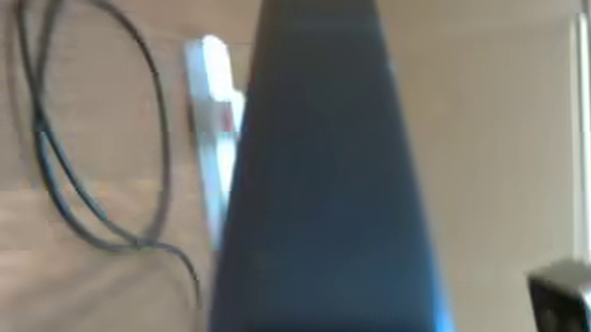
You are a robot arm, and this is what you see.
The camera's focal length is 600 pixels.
Measured in 3D, the distance from point (x=514, y=60) to point (x=452, y=91) is 10 centimeters.
The range from the camera to point (x=452, y=91) is 94 centimeters.
Subtracting the depth of point (x=286, y=43) from that of point (x=514, y=60) gives 84 centimeters.
Checking point (x=121, y=75) against point (x=175, y=28), the farther from the camera turns out to be point (x=175, y=28).
The estimated depth of point (x=569, y=286) from the camera is 26 centimeters.
The range from the camera to point (x=508, y=95) is 92 centimeters.
Between point (x=175, y=28) and point (x=121, y=75), the distance is 12 centimeters.
